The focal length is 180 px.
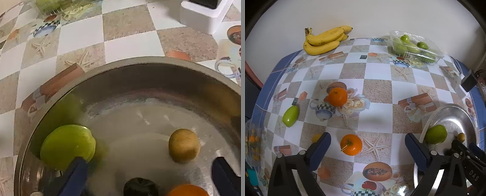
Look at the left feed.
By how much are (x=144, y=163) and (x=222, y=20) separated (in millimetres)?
197

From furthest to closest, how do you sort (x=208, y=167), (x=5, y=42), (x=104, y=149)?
(x=5, y=42), (x=104, y=149), (x=208, y=167)

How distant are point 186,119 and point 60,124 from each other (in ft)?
0.380

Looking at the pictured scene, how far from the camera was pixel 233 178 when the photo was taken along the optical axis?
73mm

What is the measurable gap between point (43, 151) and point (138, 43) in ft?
0.503

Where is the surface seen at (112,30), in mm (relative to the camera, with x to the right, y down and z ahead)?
(-12, -87, 227)

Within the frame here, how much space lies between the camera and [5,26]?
13.03 inches

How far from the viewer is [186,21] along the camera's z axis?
7.85 inches

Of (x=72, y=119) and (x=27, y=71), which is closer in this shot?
(x=72, y=119)

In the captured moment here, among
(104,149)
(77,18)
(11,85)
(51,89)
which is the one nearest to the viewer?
(104,149)

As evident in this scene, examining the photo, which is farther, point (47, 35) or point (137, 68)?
point (47, 35)

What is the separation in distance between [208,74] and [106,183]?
12.8cm

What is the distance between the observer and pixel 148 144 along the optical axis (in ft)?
0.506

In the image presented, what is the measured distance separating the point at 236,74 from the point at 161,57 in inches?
3.38

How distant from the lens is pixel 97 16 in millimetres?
248

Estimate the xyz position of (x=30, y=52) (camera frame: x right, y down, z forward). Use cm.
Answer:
(-13.9, -7.0, 25.0)

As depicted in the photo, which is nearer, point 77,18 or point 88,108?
point 88,108

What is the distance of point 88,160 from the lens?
0.145 m

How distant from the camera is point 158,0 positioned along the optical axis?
237 mm

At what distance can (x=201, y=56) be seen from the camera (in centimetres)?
18.1

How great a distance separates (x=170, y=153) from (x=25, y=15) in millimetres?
381

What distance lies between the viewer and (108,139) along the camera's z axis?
0.164 m

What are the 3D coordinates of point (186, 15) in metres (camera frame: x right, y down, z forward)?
(0.075, -0.100, 0.192)
